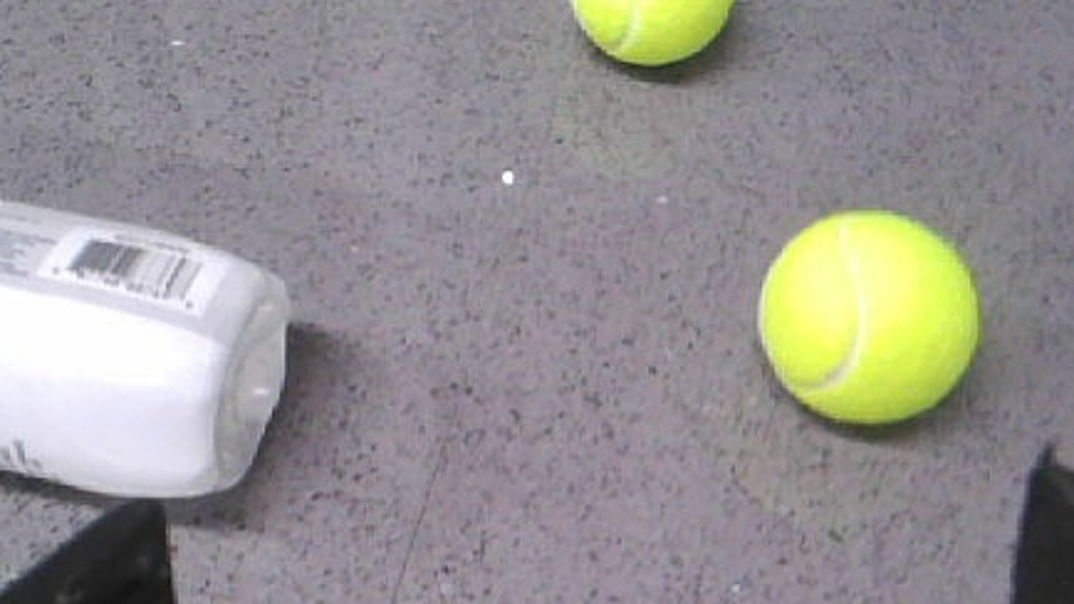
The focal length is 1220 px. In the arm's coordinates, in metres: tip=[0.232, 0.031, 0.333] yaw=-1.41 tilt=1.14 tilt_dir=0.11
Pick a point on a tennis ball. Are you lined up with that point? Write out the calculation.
Tennis ball: pixel (869, 323)
Going straight down, the gripper lands: below the picture
Offset right in the picture: about 0.100 m
Offset up in the picture: about 0.175 m
Picture right, in the arm's axes = (cos(yaw), sin(yaw)) = (cos(-1.41), sin(-1.41)) = (0.160, -0.987)
Picture up, in the arm's axes = (-sin(yaw), cos(yaw)) = (0.987, 0.160)
Move = offset right * picture right + offset up * picture up = 0.100 * (0.160, -0.987) + 0.175 * (0.987, 0.160) = (0.189, -0.071) m
Target = tip + move = (0.232, 0.031) + (0.189, -0.071) = (0.421, -0.040) m
Distance to move = sqrt(0.189^2 + (-0.071)^2) = 0.202 m
Lined up (within 0.02 m)? 0.202 >= 0.02, so no
